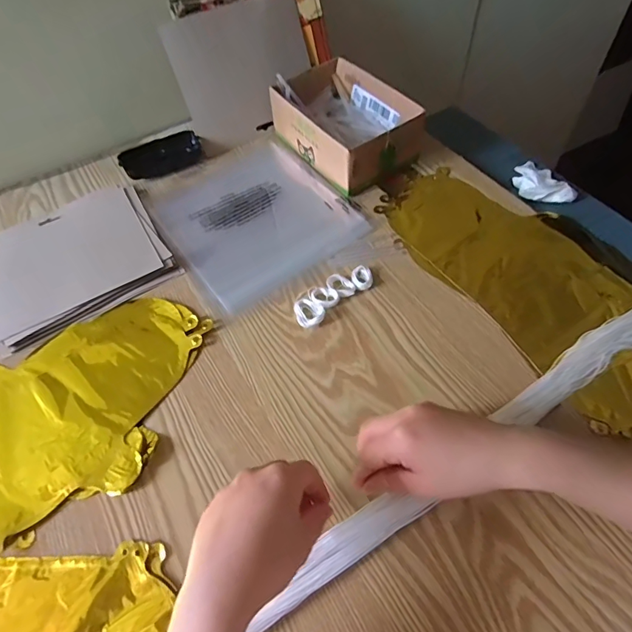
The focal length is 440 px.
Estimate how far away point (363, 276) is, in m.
0.48
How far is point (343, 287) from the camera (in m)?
0.48
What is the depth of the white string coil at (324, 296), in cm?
47.7
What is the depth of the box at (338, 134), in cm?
59.6
